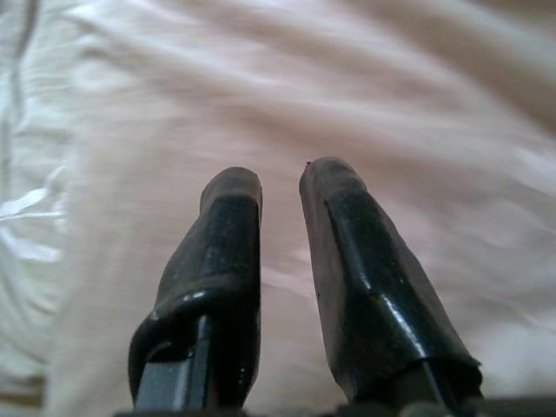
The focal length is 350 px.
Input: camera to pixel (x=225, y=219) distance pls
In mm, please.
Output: 65 millimetres
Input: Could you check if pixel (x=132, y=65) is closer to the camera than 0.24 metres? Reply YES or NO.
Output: YES
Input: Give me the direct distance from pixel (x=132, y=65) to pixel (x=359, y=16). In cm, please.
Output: 12.3 centimetres
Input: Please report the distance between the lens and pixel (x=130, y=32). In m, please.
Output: 0.191 metres
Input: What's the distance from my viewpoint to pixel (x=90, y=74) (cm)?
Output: 19.8 centimetres
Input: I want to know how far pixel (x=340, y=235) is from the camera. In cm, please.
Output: 6.3 centimetres
